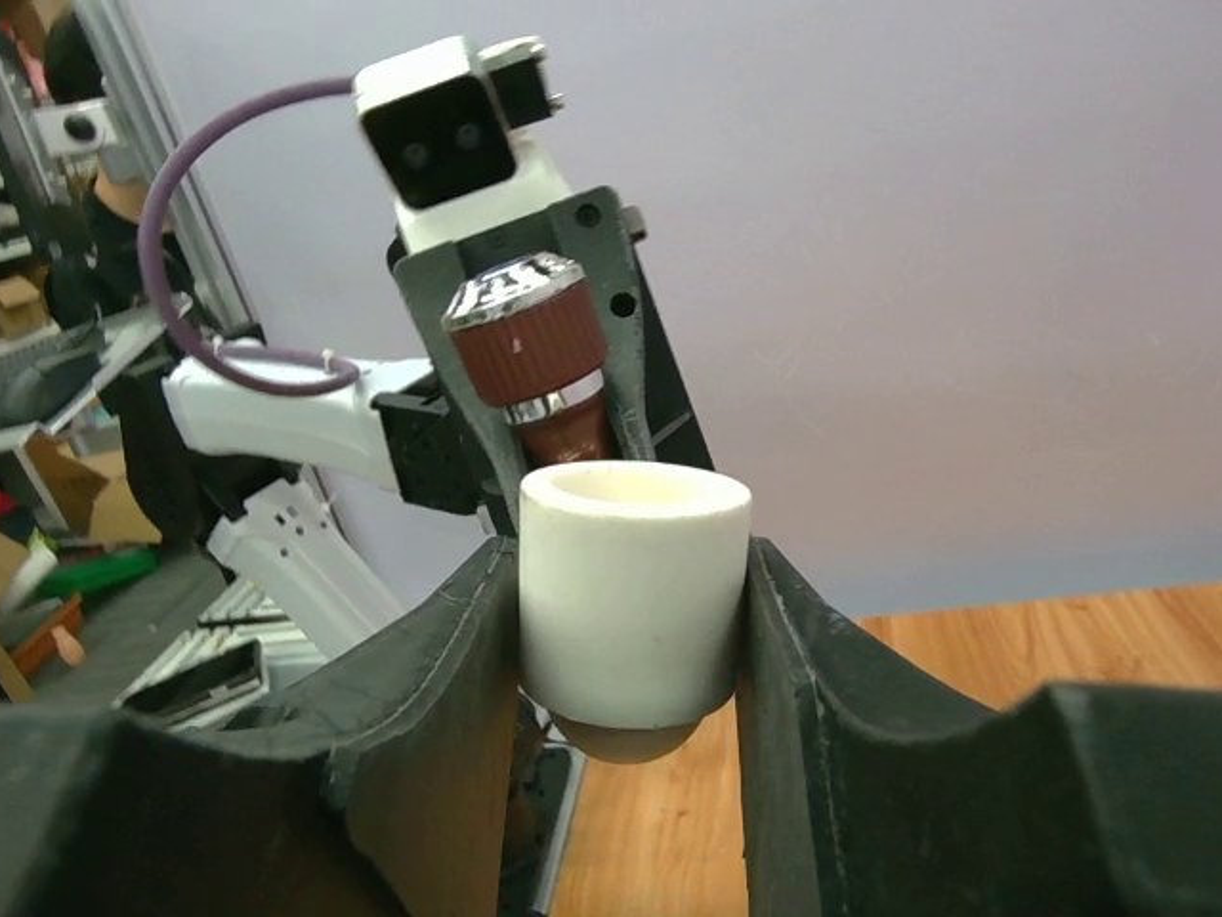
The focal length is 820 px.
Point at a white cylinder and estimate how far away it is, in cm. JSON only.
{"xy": [632, 526], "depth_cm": 10.5}
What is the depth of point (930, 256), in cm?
67.8
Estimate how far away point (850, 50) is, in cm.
62.2
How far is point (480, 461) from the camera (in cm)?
26.3
